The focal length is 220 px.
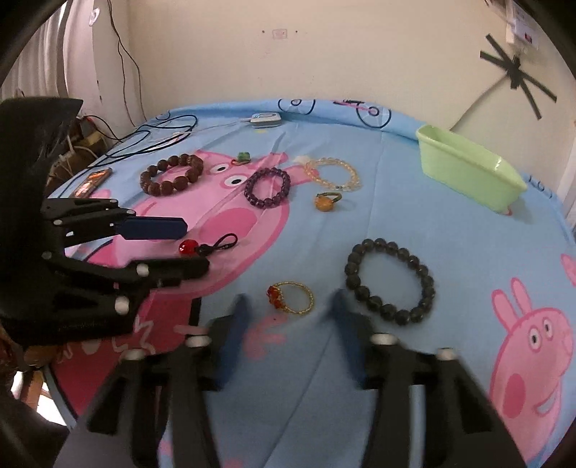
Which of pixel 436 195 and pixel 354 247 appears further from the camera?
pixel 436 195

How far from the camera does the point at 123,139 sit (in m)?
0.488

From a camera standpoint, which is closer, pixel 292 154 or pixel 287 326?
pixel 287 326

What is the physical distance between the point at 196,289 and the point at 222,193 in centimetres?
11.2

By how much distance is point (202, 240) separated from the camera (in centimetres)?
16.6

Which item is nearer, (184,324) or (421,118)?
(184,324)

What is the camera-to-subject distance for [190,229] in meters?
0.175

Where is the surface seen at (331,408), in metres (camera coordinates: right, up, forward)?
(0.020, -0.079, 0.084)

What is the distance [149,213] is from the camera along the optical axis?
0.197 m

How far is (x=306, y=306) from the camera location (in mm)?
125

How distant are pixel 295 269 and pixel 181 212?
0.421ft

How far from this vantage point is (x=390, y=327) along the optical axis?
0.366ft

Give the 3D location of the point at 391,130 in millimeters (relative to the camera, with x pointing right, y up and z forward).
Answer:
(192, 217, 345)

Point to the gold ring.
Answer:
(291, 296)

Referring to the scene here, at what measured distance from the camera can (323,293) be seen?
13.0 cm

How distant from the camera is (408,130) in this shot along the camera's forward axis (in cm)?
33.2

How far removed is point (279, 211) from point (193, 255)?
3.17 inches

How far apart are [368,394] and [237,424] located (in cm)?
6.6
